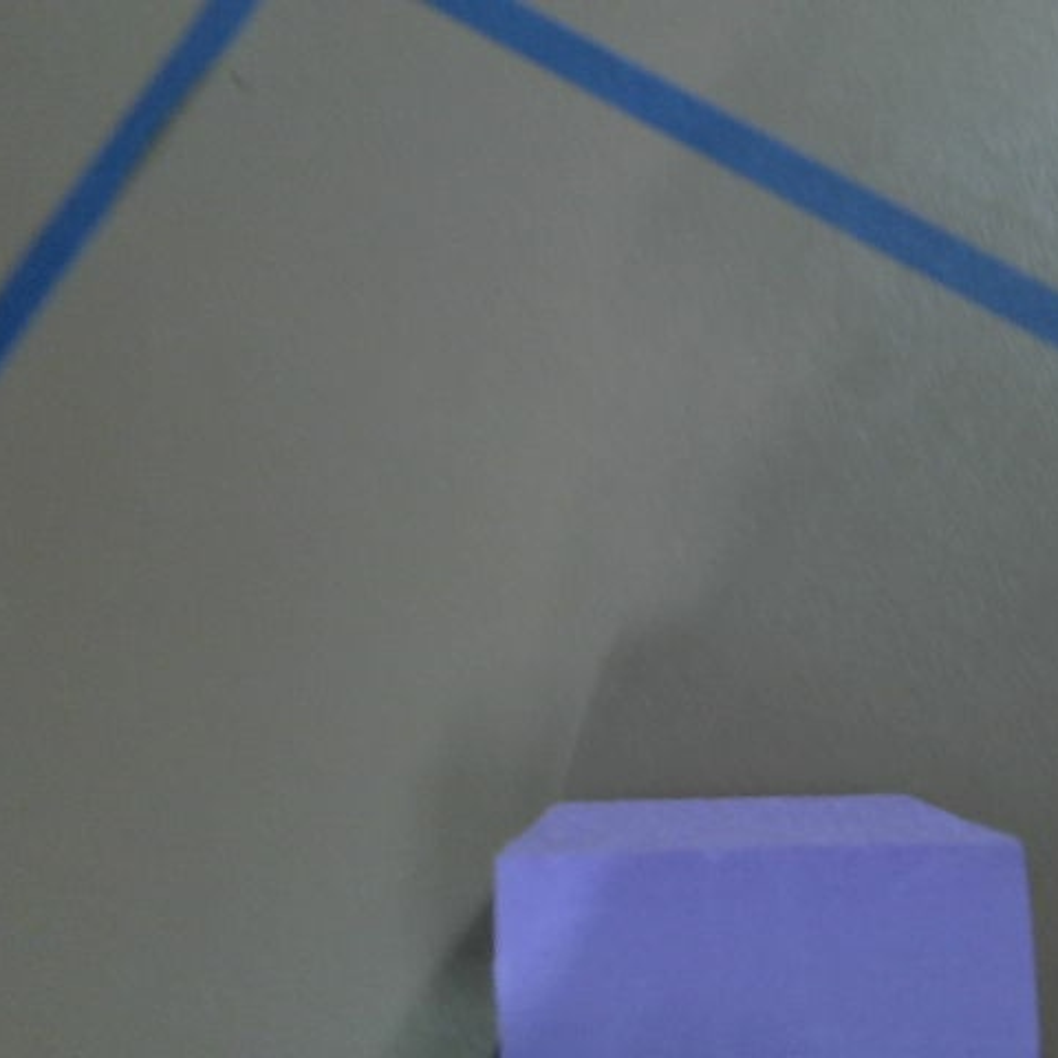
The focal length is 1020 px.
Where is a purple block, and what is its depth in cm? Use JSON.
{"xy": [754, 926], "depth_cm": 11.4}
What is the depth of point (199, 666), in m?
0.191
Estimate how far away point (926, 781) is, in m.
0.183
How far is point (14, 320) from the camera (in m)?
0.204
